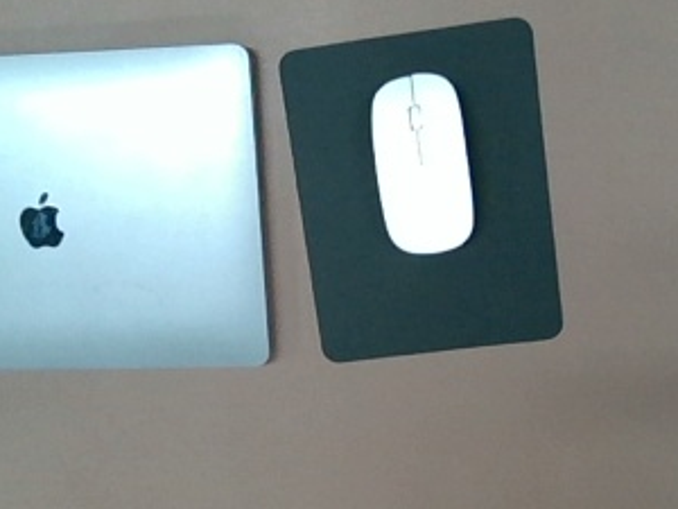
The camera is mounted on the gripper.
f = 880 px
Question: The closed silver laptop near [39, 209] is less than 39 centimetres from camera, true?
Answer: nope

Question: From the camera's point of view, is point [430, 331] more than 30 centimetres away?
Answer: yep

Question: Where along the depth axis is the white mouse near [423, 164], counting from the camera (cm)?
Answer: 56.1 centimetres

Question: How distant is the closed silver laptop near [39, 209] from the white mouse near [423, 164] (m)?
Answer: 0.262 metres

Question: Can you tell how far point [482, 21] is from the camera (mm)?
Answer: 558 millimetres

